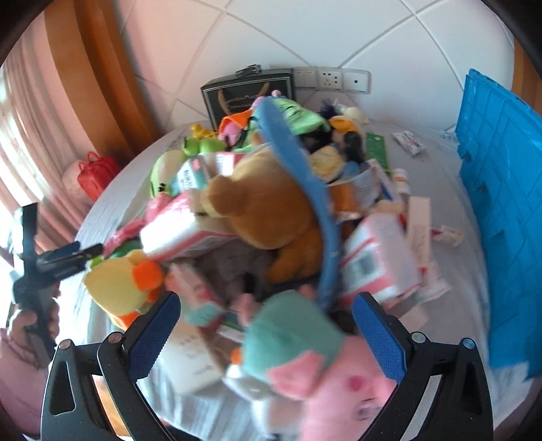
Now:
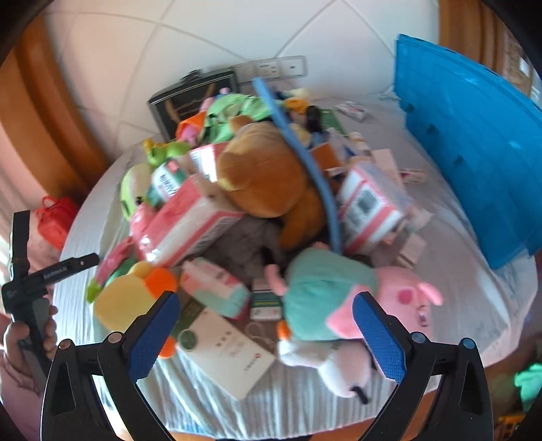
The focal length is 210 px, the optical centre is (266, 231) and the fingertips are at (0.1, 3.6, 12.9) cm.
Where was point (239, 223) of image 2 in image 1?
[232, 242]
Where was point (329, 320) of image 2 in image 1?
[272, 371]
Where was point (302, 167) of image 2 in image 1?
[308, 205]
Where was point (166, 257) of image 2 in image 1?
[158, 254]
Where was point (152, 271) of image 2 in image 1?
[143, 262]
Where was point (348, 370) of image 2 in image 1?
[277, 418]
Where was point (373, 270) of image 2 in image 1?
[343, 339]
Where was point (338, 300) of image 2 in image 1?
[286, 358]
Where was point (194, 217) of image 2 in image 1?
[183, 228]
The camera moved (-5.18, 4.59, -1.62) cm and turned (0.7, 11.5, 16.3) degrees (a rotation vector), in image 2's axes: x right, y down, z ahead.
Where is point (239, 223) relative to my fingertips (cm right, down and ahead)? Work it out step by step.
Match in image 1: (232, 242)
Lens distortion: small
Without the rotation = (232, 242) rotated by (-0.7, -11.5, -16.3) degrees = (192, 261)
Disparity in x = 192 − 239 = -47 px
Pixels from centre = 192 − 266 = -74 px
Depth = (focal length × move right − pixels from centre × move ahead) / disparity = (210 × (-5.18) − (-74) × (-1.62)) / (-47) = (-1087.8 − 119.88) / (-47) = -1207.68 / (-47) = 25.7 cm
Right of the camera = (x − centre x) × depth / focal length = (239 − 266) × 25.7 / 210 = -3.3 cm
Down from the camera = (y − centre y) × depth / focal length = (223 − 231) × 25.7 / 210 = -1.0 cm
Offset = (right, down, depth) − fingertips = (-3.3, -1.0, 25.7) − (0.1, 3.6, 12.9) = (-3.4, -4.6, 12.8) cm
Would the fingertips close on that exact spot? no
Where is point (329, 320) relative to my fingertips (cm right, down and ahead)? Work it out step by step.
Match in image 1: (272, 371)
Lens distortion: large, but it mostly cancels out here
Without the rotation = (272, 371) rotated by (-0.7, -11.5, -16.3) degrees = (270, 373)
Disparity in x = 270 − 329 = -59 px
Pixels from centre = 270 − 266 = 4 px
Depth = (focal length × move right − pixels from centre × move ahead) / disparity = (210 × (-5.18) − 4 × (-1.62)) / (-59) = (-1087.8 − (-6.48)) / (-59) = -1081.32 / (-59) = 18.3 cm
Right of the camera ≈ 6.0 cm
Down from the camera ≈ 8.6 cm
Offset = (right, down, depth) − fingertips = (6.0, 8.6, 18.3) − (0.1, 3.6, 12.9) = (5.9, 5.0, 5.4) cm
Would the fingertips close on that exact spot? no
